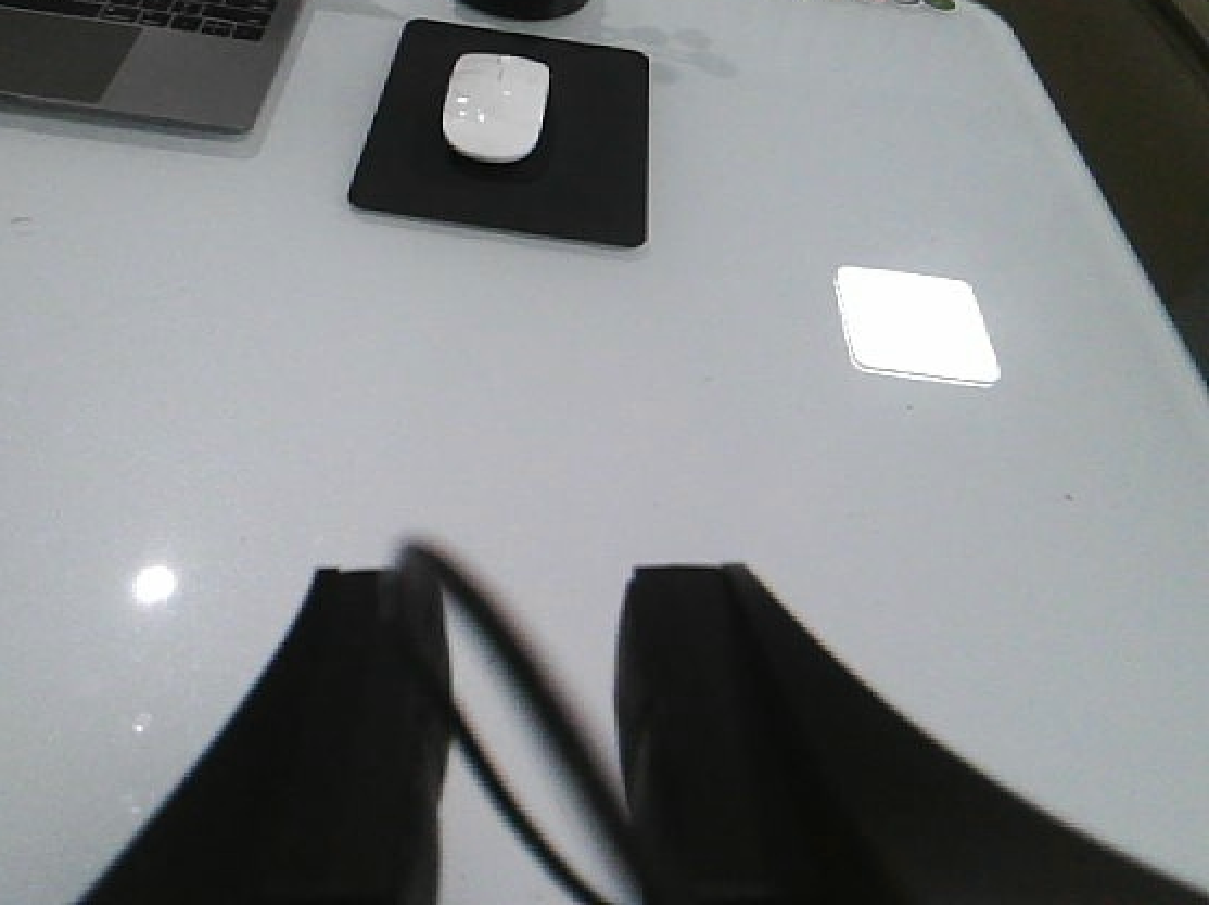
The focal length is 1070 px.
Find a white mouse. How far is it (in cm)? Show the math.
Position in the image: (498, 92)
Edge pixels: (446, 101), (543, 115)
Size in pixels = sqrt((543 - 446)**2 + (115 - 101)**2) = 98 px
Real size ~ 5.6 cm
Depth = focal length * real size / size in pixels = 1070 * 5.6 / 98 = 61.1 cm
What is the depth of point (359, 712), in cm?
8.6
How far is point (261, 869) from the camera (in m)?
0.07
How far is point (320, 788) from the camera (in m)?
0.08
